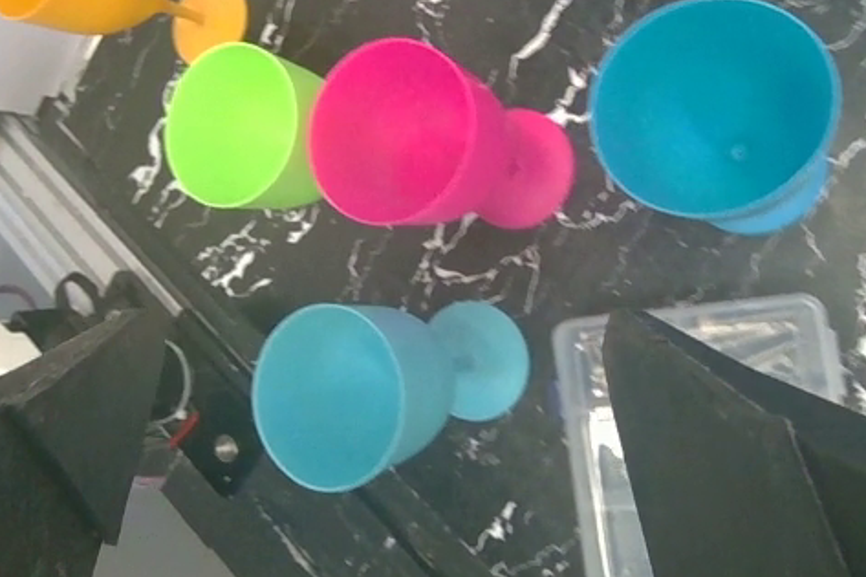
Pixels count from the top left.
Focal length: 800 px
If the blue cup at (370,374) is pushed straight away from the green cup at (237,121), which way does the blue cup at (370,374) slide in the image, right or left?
right
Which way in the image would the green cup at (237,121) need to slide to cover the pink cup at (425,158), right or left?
right
